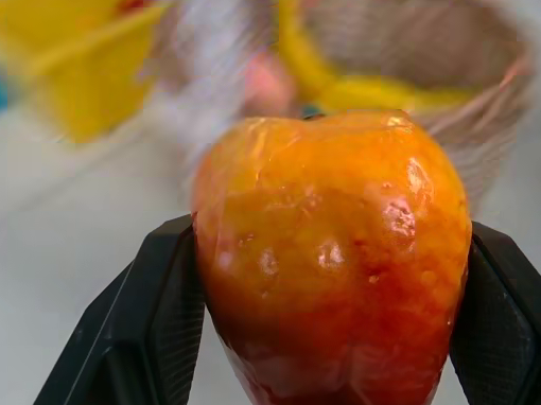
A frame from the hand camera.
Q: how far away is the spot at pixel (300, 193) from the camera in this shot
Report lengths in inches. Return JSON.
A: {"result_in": 2.7}
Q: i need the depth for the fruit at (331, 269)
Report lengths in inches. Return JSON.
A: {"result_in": 2.6}
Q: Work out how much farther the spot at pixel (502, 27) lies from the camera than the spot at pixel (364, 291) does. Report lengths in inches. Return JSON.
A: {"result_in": 6.5}
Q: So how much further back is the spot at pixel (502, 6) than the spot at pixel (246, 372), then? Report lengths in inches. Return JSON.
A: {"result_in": 6.2}
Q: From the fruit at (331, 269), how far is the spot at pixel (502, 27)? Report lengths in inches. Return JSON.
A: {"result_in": 9.2}
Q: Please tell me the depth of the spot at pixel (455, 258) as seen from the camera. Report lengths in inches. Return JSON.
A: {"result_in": 2.7}
